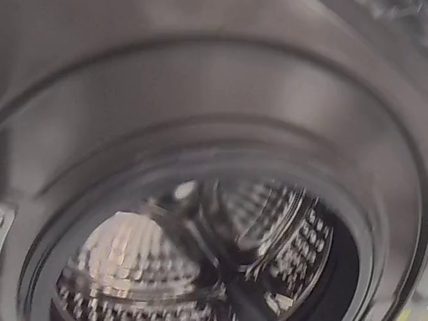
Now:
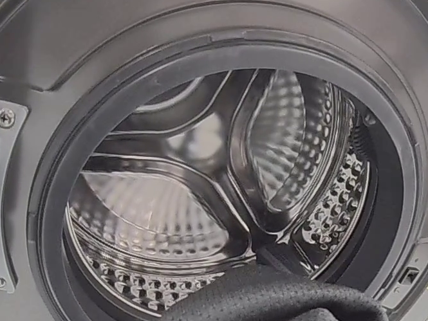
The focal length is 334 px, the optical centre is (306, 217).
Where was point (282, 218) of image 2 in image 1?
[251, 254]
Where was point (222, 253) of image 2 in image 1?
[192, 285]
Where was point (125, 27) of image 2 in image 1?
[103, 144]
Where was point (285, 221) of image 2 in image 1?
[254, 257]
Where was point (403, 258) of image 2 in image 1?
[359, 316]
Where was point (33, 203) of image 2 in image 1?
[22, 289]
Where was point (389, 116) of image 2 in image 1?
[348, 209]
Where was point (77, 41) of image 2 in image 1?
[59, 156]
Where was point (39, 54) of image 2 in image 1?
[24, 166]
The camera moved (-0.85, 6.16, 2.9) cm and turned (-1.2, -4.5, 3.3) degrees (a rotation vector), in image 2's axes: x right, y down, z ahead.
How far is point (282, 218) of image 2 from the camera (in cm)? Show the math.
Same point in image 1: (251, 254)
Lens distortion: small
Without the rotation = (251, 254) rotated by (1.2, 4.5, -3.3) degrees = (280, 249)
Parallax in y = 249 - 218 = 31 px
Pixels from centre = 249 - 217 = 32 px
Depth = (focal length × move down - pixels from centre × move ahead) / parallax = (334 × 6.16 - 32 × 2.9) / 31 = (2057.44 - 92.8) / 31 = 1964.64 / 31 = 63.4 cm
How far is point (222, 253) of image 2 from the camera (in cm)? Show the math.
Same point in image 1: (192, 285)
Lens distortion: too large to triangulate
Estimated depth ≈ 59.8 cm
